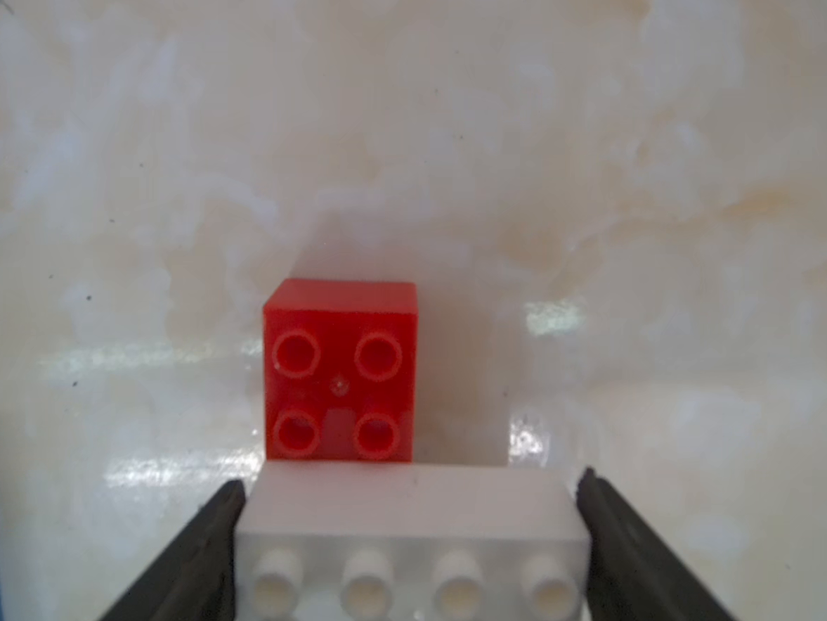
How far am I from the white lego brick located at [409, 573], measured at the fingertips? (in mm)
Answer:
18 mm.
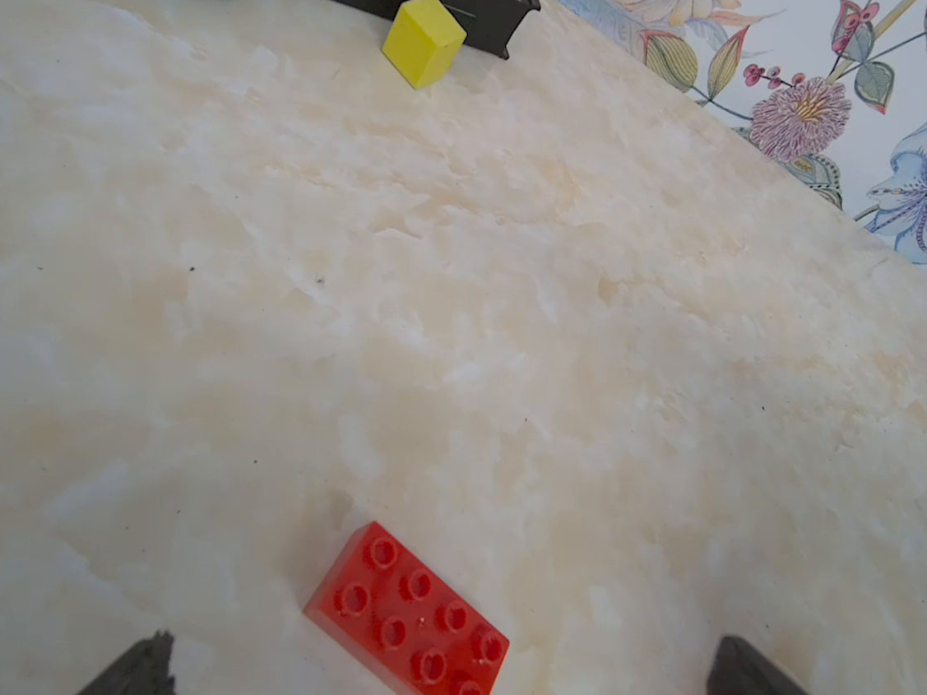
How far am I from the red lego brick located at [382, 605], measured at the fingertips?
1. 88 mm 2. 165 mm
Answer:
1
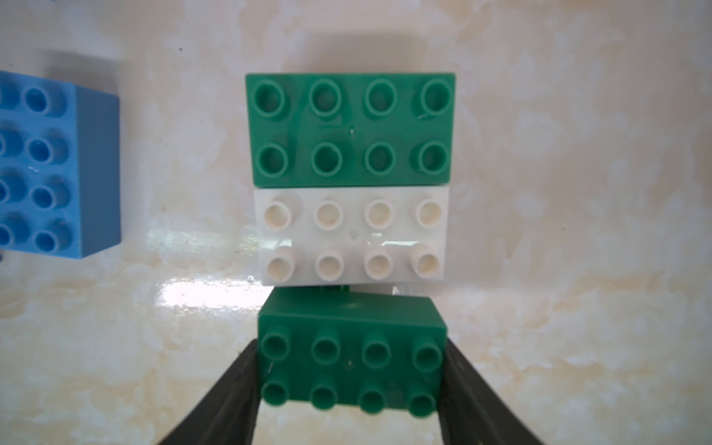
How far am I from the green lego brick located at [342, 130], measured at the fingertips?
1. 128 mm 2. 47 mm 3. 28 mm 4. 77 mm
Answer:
4
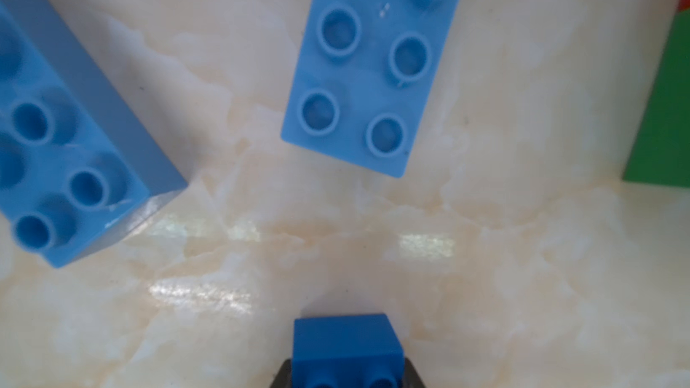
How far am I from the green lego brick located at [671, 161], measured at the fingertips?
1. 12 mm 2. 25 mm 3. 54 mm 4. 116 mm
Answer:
4
